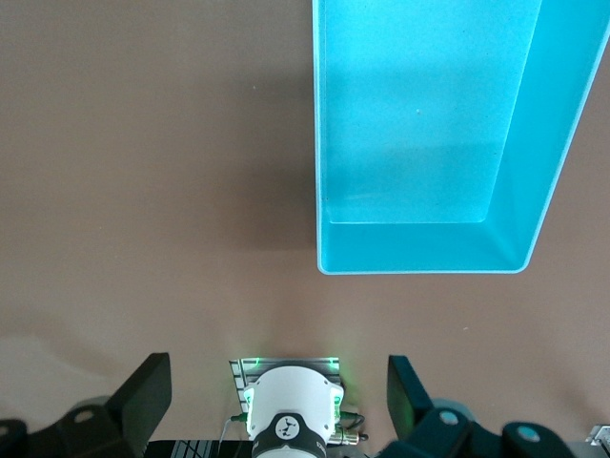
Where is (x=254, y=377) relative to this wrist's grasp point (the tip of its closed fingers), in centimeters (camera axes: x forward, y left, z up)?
(53.2, 9.0, -21.8)

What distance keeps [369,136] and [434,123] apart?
0.254 ft

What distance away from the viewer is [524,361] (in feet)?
2.125

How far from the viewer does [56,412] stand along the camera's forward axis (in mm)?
774

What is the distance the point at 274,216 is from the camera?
0.509 metres

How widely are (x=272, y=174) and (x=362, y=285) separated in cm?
22.4

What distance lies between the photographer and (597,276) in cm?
54.5

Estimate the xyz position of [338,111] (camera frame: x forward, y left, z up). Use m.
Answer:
(0.432, -0.037, 0.140)

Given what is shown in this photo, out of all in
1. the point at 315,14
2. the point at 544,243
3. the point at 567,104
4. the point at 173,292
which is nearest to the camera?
the point at 315,14

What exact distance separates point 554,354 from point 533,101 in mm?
473

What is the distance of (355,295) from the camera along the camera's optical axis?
1.897 ft

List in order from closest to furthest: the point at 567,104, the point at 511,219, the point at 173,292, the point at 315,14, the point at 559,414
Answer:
the point at 315,14 → the point at 567,104 → the point at 511,219 → the point at 173,292 → the point at 559,414

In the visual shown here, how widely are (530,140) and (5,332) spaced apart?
0.860 meters

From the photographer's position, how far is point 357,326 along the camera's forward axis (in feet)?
2.012

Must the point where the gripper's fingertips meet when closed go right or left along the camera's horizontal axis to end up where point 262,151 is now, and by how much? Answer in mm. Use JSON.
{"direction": "left", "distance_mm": 45}

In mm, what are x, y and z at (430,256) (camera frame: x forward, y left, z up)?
(444, -148, -31)

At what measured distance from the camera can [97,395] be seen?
2.421ft

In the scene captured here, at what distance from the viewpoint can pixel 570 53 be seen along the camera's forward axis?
0.334 metres

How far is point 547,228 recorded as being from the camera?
0.506 meters

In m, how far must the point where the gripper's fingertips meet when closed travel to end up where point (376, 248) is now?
0.315

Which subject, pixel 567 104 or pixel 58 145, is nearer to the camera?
pixel 567 104

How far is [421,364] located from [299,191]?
400 mm

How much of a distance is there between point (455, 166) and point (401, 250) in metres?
0.126

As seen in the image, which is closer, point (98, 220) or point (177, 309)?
point (98, 220)

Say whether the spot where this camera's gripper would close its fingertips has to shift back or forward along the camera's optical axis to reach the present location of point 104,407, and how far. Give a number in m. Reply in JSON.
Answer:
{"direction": "back", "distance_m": 0.051}

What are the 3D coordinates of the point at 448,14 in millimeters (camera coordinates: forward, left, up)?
(377, -146, 222)

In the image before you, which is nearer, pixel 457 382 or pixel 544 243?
pixel 544 243
